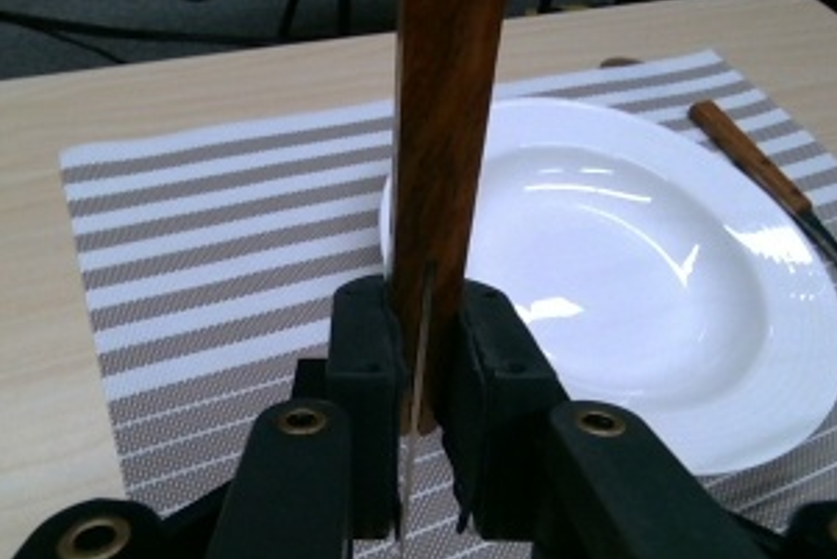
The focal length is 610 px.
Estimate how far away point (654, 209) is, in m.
0.317
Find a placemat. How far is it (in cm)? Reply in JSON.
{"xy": [226, 229], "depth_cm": 29.7}
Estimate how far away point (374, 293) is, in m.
0.097
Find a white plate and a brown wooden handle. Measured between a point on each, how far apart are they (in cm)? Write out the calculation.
White plate: at (654, 268), depth ≈ 30.5 cm
Brown wooden handle: at (713, 120), depth ≈ 38.0 cm
Offset in the image plane ≈ 12.2 cm
Depth offset = 38.0 − 30.5 = 7.5 cm
Straight-line distance = √(offset in the image plane² + depth offset²) = √(12.2² + 7.5²) = 14.3 cm
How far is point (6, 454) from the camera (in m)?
0.225
